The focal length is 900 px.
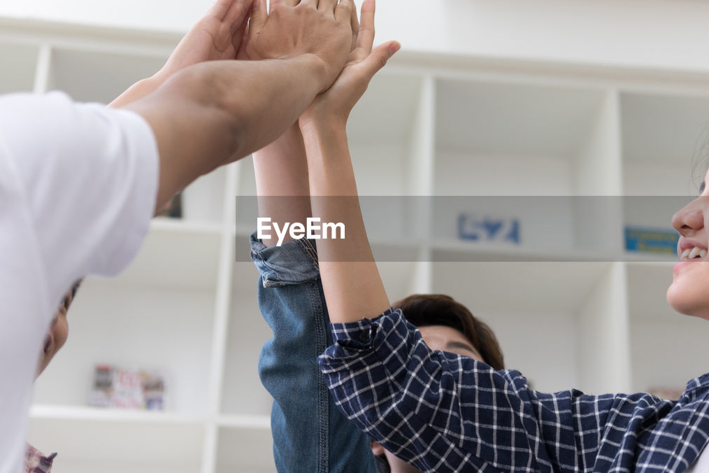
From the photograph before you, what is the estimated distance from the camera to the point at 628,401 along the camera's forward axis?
1.15m

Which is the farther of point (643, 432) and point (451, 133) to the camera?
point (451, 133)

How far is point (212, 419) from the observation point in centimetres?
213

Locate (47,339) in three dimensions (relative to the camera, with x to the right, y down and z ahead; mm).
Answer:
(-367, 122, 1085)

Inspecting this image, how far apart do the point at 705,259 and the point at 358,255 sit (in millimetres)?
431

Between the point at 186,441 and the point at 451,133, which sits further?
the point at 451,133

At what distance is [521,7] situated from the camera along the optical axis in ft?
8.38

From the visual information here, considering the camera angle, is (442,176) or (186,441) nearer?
(186,441)

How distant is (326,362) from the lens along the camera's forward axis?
1101mm

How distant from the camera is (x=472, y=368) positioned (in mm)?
1171

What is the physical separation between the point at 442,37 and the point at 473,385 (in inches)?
60.5

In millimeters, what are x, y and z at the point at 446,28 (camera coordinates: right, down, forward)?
(257, -581, 2507)

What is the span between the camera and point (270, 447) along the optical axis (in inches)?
88.2

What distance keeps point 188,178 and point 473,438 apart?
63 centimetres

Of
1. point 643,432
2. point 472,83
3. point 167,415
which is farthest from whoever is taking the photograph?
point 472,83

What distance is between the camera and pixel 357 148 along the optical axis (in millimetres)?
2797

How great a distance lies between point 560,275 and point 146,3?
1345mm

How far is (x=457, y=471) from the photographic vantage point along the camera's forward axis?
1111 mm

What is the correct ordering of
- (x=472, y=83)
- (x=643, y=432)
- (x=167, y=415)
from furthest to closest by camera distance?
1. (x=472, y=83)
2. (x=167, y=415)
3. (x=643, y=432)

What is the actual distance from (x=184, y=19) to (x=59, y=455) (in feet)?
3.98

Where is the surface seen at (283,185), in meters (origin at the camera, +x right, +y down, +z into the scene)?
(-0.09, -0.07, 1.19)

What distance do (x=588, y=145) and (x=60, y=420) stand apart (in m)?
1.63

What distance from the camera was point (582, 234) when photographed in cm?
266
